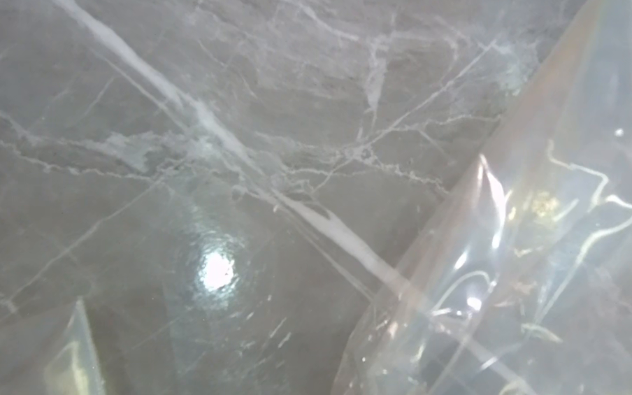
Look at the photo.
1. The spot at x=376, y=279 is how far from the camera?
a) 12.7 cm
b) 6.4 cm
a
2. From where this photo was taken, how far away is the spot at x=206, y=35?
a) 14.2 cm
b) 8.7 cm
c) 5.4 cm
a
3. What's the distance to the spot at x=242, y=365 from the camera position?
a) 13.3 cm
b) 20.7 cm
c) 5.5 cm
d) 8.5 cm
a
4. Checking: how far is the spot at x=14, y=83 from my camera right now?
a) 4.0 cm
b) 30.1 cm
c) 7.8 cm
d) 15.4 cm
d
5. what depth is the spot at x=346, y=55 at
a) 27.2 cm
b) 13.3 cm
b
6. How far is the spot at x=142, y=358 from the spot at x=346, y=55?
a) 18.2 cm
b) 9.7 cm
b
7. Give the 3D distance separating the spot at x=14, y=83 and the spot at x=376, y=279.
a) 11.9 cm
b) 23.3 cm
a
